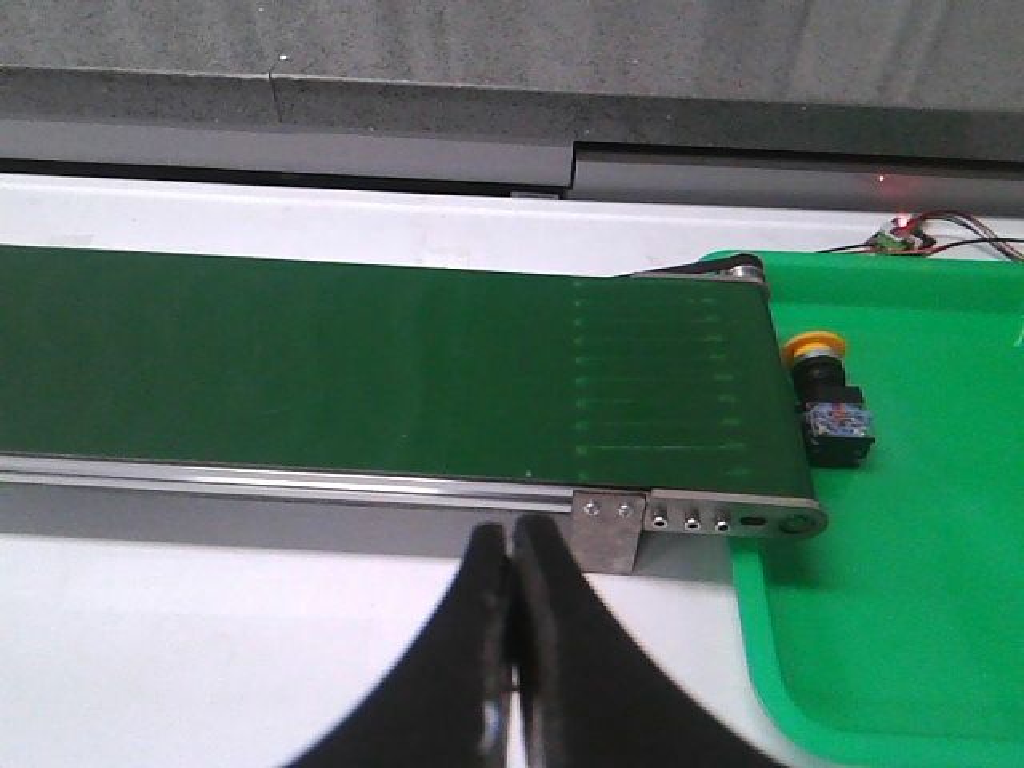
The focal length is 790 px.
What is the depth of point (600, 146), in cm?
60.7
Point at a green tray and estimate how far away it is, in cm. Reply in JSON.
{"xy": [884, 624], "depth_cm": 38.3}
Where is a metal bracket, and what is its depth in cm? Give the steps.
Position in the image: (605, 528)
Endpoints: (572, 528), (640, 533)
Apparent size = √((640 − 572)² + (533 − 528)²) = 68 px
Actual size ≈ 3.3 cm
Depth = focal length × actual size / apparent size = 790 × 3.3 / 68 = 38.3 cm
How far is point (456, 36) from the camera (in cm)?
61.1
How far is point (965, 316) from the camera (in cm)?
53.5
